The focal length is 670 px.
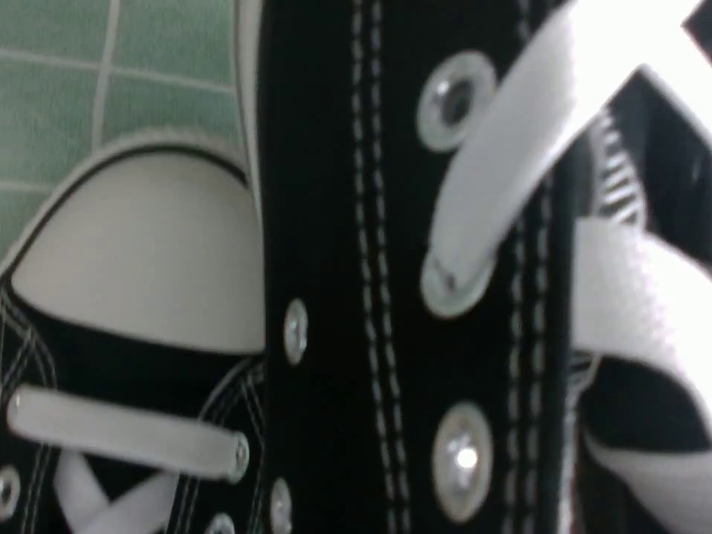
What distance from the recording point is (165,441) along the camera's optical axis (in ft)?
0.49

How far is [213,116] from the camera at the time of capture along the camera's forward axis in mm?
220

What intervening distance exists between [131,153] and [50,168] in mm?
60

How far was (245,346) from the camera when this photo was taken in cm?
16.0

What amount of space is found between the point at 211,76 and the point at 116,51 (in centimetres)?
3.0

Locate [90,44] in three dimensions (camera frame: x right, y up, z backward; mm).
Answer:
(-84, 70, -215)

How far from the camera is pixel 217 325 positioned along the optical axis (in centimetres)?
15.9

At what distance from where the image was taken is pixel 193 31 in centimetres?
22.1

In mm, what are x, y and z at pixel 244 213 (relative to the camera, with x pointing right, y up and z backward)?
(-27, 13, -163)

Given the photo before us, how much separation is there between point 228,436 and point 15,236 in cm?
10.3

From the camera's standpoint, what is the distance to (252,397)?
0.16 metres

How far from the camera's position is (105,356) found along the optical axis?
0.15 m

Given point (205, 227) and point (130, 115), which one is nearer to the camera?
point (205, 227)

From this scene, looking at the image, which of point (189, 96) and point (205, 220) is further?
point (189, 96)

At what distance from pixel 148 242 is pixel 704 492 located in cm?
12.8

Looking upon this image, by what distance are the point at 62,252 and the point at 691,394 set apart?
5.55 inches

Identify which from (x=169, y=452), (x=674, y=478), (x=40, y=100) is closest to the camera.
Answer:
(x=674, y=478)

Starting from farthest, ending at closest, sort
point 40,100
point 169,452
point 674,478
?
point 40,100 → point 169,452 → point 674,478

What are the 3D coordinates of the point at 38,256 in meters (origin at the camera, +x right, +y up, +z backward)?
(-0.076, 0.003, -0.162)

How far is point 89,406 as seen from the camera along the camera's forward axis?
14.9 cm

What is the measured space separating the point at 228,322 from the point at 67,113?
0.330 feet

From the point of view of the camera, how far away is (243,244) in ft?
0.53

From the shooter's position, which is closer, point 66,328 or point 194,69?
point 66,328
